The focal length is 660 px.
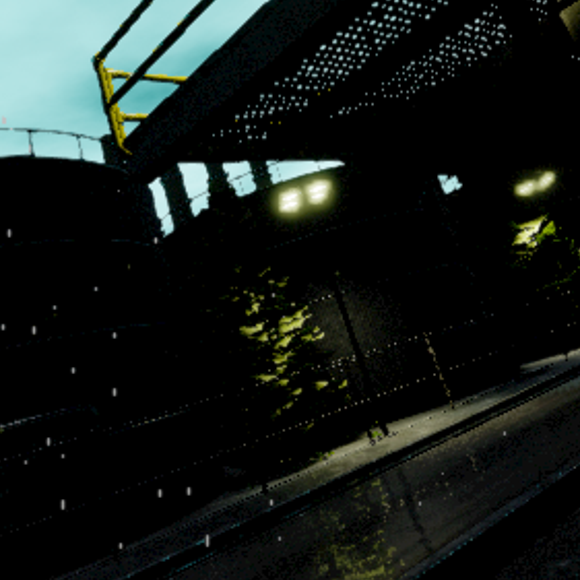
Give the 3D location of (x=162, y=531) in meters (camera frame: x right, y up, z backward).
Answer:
(-3.86, -6.67, -20.87)

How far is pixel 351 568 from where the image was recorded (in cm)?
1198

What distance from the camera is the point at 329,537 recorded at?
14542 mm

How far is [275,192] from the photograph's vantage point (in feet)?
110

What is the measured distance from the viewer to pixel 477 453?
61.9 feet

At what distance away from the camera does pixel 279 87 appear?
5.54 m

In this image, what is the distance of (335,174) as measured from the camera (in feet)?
112

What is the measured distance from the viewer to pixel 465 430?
76.1 feet

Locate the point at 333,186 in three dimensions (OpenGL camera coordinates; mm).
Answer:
(2127, 5575, -33847)

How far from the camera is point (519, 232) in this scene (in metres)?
46.6

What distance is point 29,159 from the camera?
21.3 meters

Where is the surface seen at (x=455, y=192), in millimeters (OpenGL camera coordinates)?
(12029, 7708, -49907)
